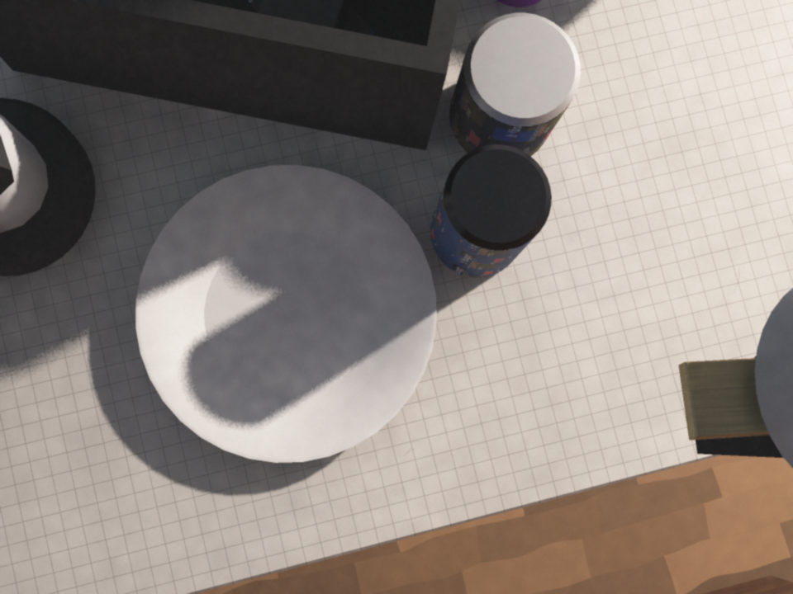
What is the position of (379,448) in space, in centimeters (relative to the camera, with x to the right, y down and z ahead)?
(-1.2, 10.5, 78.3)

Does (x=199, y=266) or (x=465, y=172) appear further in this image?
(x=199, y=266)

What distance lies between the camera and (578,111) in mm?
820

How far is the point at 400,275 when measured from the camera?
30.91 inches

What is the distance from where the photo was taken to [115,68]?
2.468ft

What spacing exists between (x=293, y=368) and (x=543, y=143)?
0.778 feet

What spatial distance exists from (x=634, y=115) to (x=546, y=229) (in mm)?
108

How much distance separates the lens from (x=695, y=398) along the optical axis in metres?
0.333

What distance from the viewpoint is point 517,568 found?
4.933 feet

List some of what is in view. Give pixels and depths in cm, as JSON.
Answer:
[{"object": "can", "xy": [490, 210], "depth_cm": 68.3}]

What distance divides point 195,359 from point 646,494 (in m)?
0.913

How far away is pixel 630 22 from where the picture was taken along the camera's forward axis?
831 mm

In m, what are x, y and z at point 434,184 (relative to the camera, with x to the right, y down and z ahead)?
(0.027, -0.081, 0.809)

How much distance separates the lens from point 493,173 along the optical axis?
2.251 feet

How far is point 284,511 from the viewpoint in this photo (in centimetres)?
77.5

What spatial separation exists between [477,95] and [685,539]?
0.989 metres

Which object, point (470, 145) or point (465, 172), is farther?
point (470, 145)

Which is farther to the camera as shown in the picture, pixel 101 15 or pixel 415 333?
pixel 415 333
